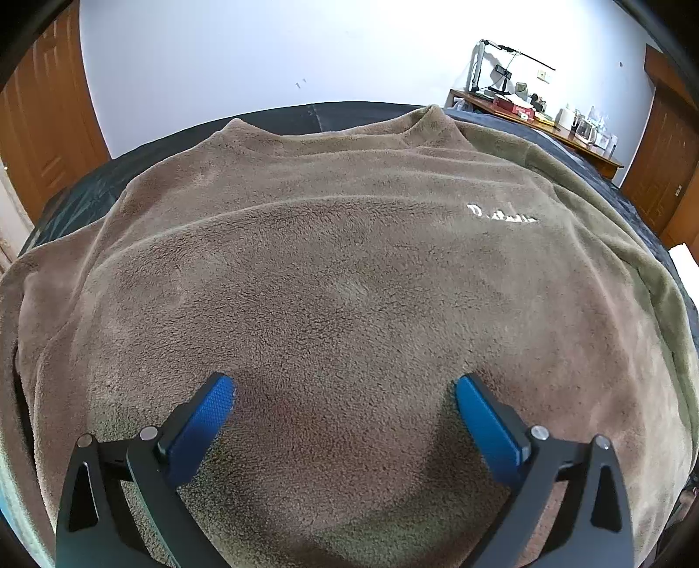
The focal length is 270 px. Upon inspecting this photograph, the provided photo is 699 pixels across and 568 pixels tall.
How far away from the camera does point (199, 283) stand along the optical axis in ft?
0.43

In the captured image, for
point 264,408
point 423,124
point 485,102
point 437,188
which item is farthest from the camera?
point 485,102

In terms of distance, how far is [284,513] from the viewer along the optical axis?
0.252 ft

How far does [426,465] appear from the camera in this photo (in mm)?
89

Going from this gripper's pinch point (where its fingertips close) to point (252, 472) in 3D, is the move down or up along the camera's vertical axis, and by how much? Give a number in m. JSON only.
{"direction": "down", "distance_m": 0.036}

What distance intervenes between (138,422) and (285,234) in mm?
129

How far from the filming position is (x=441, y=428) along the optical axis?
9.8 cm

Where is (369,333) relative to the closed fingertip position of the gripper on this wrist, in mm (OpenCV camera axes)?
(11, -18, -11)

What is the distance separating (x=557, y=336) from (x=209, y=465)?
0.622 feet

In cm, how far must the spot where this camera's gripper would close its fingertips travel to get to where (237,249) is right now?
8.8

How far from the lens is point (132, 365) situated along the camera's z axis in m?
0.10

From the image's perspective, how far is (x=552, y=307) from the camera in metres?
0.13

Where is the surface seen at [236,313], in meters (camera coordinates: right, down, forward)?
(-0.054, 0.009, 0.123)

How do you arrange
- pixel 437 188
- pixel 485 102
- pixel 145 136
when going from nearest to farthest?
pixel 437 188 < pixel 145 136 < pixel 485 102

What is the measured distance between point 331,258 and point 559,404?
0.485 feet

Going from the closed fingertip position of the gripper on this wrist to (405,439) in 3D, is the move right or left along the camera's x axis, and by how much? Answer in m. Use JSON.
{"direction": "right", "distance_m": 0.024}

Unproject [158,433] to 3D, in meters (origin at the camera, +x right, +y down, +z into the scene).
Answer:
(-0.058, 0.043, 0.060)

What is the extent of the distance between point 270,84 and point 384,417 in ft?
4.73

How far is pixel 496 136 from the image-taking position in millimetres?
236

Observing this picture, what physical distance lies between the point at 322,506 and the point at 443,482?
4.9cm

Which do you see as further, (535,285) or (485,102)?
(485,102)

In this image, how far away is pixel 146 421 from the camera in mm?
89

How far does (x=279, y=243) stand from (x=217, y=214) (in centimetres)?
5.9

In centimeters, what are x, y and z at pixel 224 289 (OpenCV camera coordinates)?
(-6.3, -0.3, 12.9)

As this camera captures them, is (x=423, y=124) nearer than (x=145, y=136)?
Yes

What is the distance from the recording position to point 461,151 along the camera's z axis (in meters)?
0.22

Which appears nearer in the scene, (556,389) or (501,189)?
(556,389)
